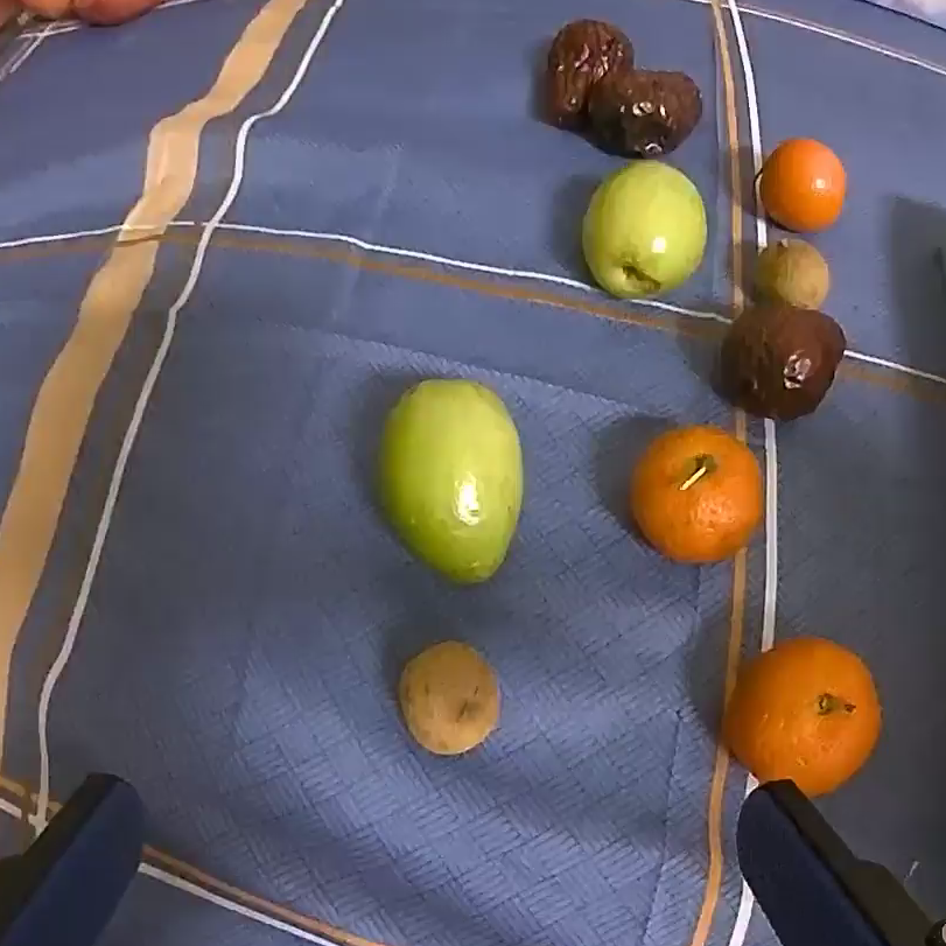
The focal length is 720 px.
How wide should I open the fingers to get around the green apple @ 452,467, in cm? Return JSON.
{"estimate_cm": 3.5}
Before I go further, how long is the green apple @ 452,467, in cm? Return JSON.
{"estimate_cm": 4.9}
What is the distance between the camera and the green apple @ 452,467, in cm? Return JSON.
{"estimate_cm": 16.7}
what is distance between the green apple @ 452,467 and the wrinkled brown fruit @ 587,50
(Unit: cm) Return JSON.
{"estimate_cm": 19.6}
